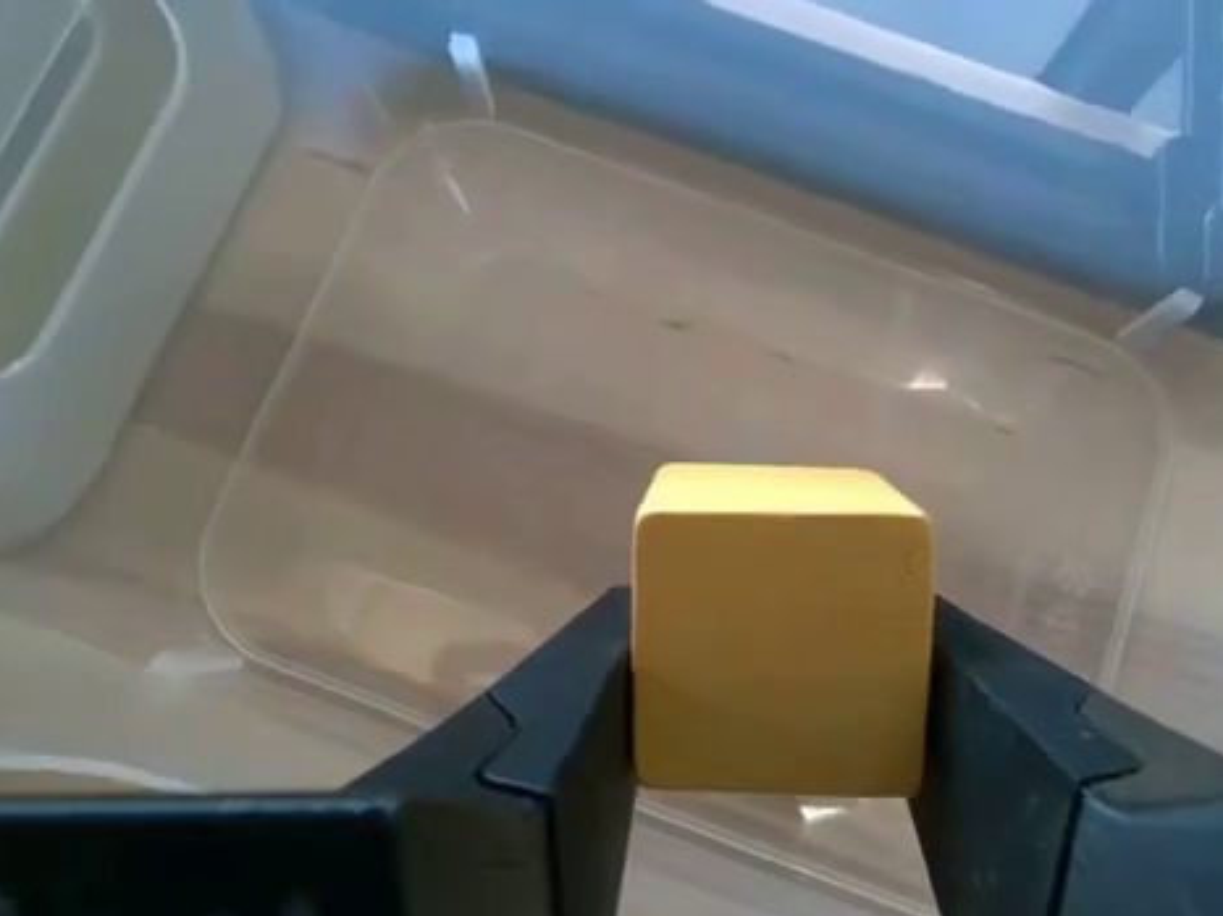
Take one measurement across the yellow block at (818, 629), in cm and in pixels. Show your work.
Actual span: about 2.9 cm
Opposite edges: (633, 629), (930, 629)
Apparent span = 930 - 633 = 297 px
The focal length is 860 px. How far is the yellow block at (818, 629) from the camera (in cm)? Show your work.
Distance = focal length * actual span / apparent span = 860 * 2.9 / 297 = 8.4 cm
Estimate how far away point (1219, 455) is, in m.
0.18
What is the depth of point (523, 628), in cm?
16.7
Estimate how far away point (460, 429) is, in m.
0.17
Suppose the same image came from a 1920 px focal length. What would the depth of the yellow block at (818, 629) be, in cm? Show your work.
Distance = focal length * actual span / apparent span = 1920 * 2.9 / 297 = 18.7 cm
